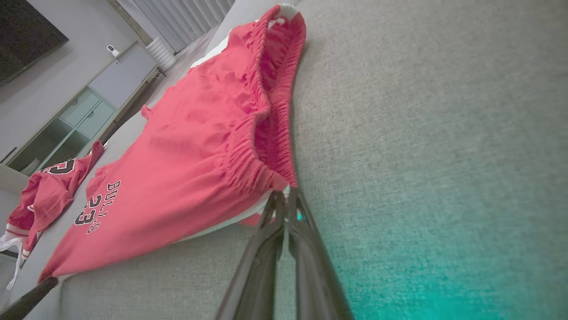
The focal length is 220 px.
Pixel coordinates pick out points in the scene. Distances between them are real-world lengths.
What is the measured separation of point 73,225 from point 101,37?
341.7cm

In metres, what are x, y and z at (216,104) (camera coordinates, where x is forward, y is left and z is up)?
(0.195, 0.061, 0.066)

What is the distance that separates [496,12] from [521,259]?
0.14 metres

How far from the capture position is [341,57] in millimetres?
163

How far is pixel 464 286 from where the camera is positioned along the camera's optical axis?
77 millimetres

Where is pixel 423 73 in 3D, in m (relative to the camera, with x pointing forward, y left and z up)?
(0.121, -0.078, 0.059)

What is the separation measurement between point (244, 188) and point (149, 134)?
18.7 cm

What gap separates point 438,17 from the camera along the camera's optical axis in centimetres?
13.5

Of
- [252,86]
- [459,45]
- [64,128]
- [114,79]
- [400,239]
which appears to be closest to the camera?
[400,239]

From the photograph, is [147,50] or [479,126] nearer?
[479,126]

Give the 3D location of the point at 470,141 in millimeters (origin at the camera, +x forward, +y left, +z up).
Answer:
(95, -82, 16)

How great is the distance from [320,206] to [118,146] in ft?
1.35

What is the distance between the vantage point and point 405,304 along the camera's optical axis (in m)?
0.08

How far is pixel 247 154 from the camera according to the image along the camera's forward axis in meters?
0.12

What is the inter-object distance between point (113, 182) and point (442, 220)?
0.30 metres

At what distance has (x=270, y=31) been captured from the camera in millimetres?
186

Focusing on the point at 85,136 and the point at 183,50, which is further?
the point at 183,50

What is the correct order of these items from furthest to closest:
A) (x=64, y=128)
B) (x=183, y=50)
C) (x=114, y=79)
(x=183, y=50) > (x=114, y=79) > (x=64, y=128)

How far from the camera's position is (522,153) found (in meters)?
0.08

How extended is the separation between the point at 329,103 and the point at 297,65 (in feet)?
0.22

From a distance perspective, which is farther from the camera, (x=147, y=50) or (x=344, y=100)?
(x=147, y=50)

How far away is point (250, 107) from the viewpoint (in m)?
0.16

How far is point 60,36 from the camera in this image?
6.689 feet
